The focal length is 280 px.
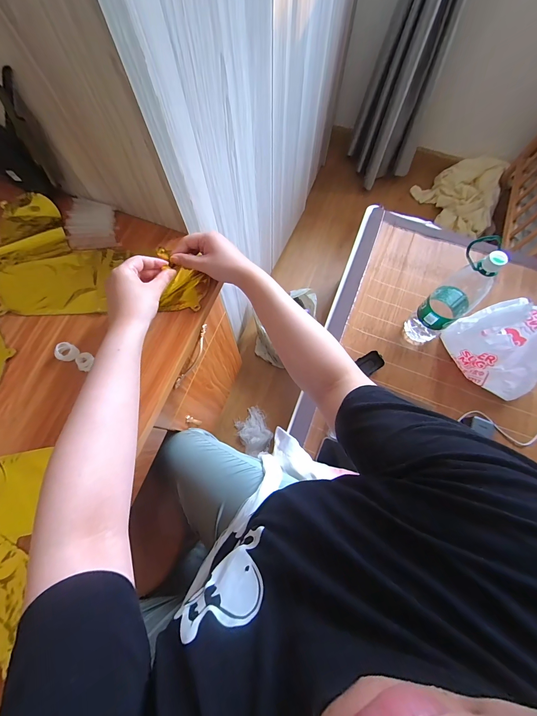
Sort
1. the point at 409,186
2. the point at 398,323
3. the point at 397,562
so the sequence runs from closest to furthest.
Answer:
the point at 397,562
the point at 398,323
the point at 409,186

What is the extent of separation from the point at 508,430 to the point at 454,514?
723 mm

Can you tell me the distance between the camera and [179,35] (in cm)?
34.4

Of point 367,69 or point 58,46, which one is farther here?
point 367,69

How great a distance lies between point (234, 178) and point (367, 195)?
3.680 ft

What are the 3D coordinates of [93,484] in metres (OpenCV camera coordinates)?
(-0.180, 0.130, 0.290)

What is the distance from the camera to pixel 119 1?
0.866 feet

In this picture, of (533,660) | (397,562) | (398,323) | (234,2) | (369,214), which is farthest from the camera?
(369,214)

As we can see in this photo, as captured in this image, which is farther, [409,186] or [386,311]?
[409,186]

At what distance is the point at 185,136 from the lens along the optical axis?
1.375 ft

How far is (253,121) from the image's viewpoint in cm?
60.2

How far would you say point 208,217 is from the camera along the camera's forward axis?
565 mm

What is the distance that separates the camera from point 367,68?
114.7cm

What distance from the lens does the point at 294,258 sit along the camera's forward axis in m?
1.424

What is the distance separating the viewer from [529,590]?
0.159 m

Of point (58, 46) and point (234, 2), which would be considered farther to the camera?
point (234, 2)

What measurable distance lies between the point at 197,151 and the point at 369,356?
1.967ft

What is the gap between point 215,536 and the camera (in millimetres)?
559

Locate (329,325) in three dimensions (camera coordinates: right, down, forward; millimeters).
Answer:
(178, -95, 826)

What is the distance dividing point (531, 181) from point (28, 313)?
161.4 cm

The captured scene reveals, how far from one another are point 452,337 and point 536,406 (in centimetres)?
26.3

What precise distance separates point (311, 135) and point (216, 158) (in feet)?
2.403

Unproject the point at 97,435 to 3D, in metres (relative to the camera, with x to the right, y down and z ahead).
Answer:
(-0.185, 0.084, 0.306)
